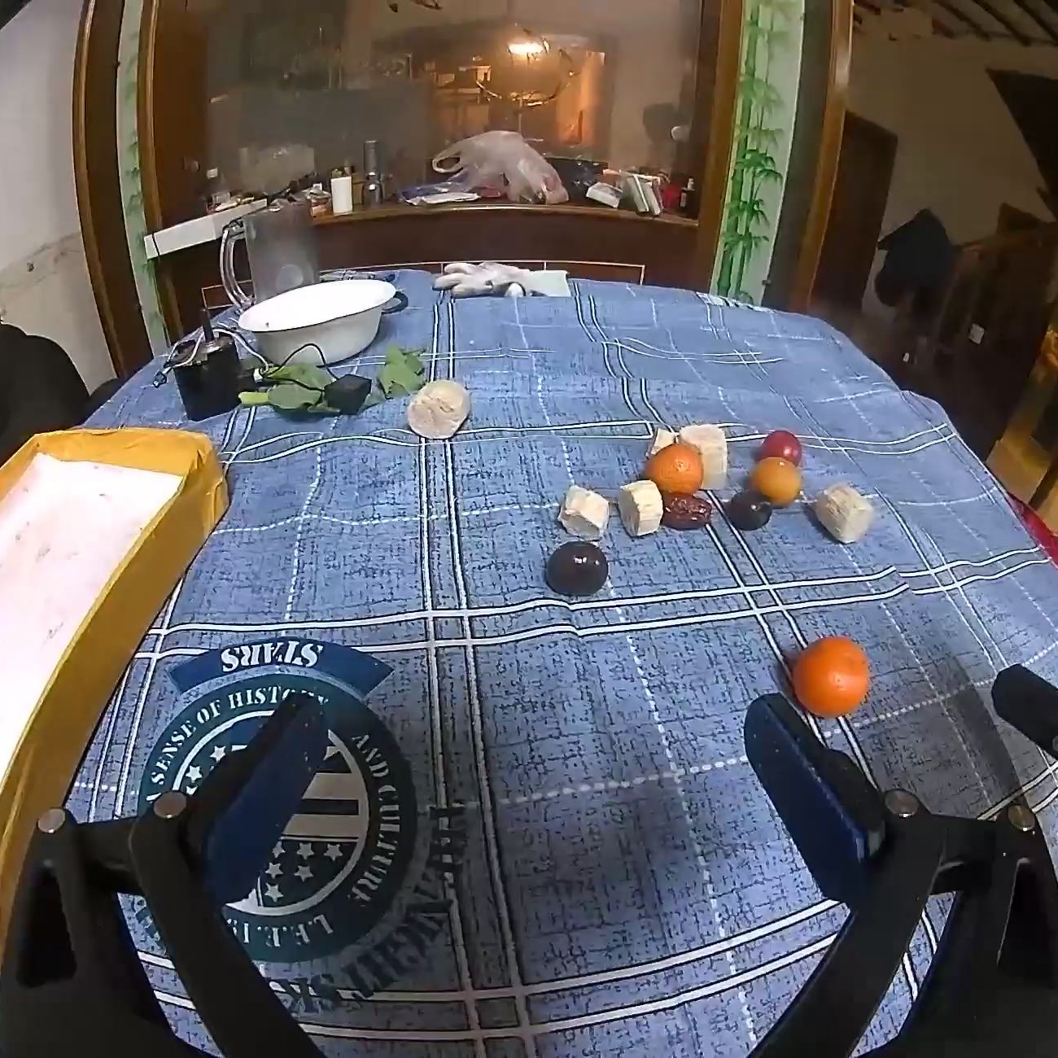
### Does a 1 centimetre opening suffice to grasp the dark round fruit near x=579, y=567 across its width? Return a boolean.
false

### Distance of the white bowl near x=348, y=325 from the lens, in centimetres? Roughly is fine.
35

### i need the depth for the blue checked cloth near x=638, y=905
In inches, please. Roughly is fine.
4

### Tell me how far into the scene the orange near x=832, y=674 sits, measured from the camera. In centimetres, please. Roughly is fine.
16

